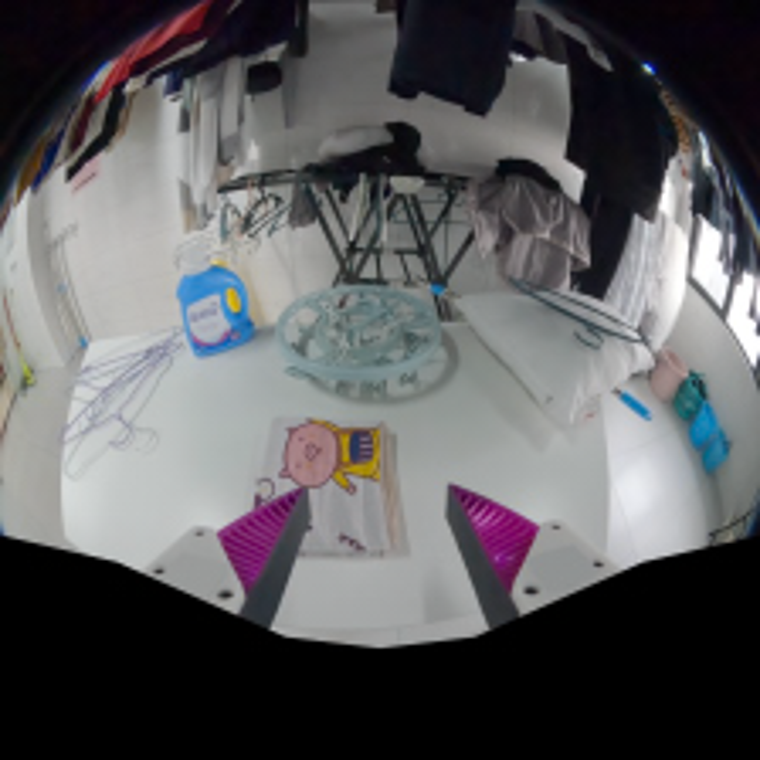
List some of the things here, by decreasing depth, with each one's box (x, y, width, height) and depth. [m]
- black drying rack: [217, 166, 258, 153]; 1.442 m
- gray cloth: [288, 180, 28, 47]; 1.106 m
- black clothing: [305, 122, 119, 82]; 0.942 m
- black clothing: [495, 159, 68, 34]; 0.929 m
- white pillow: [319, 126, 75, 33]; 0.907 m
- gray cloth: [468, 176, 122, 112]; 0.890 m
- black pants: [573, 180, 61, 119]; 0.872 m
- blue detergent bottle: [176, 238, 78, 118]; 0.502 m
- white pillow: [458, 292, 197, 136]; 0.473 m

